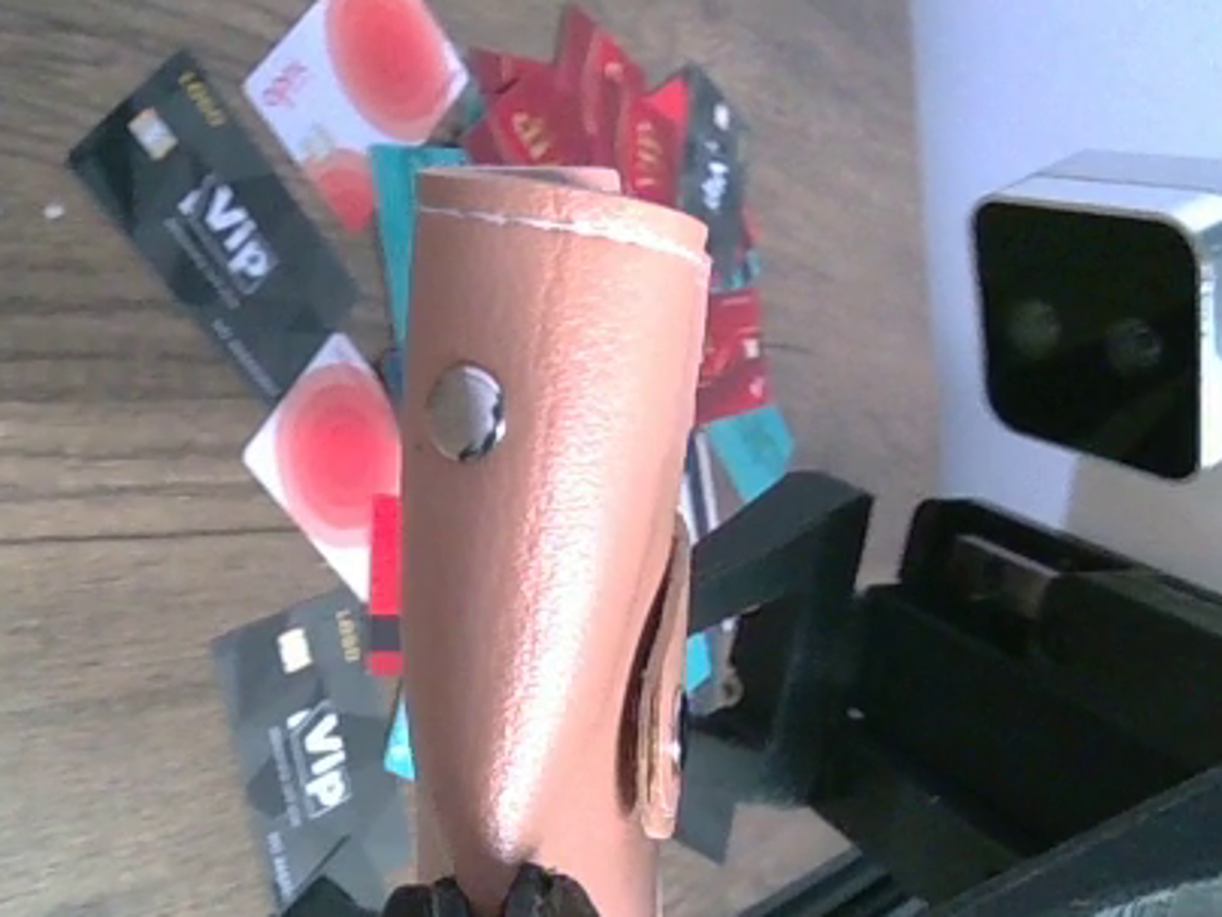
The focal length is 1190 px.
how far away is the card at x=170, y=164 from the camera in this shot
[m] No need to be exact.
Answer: 0.31
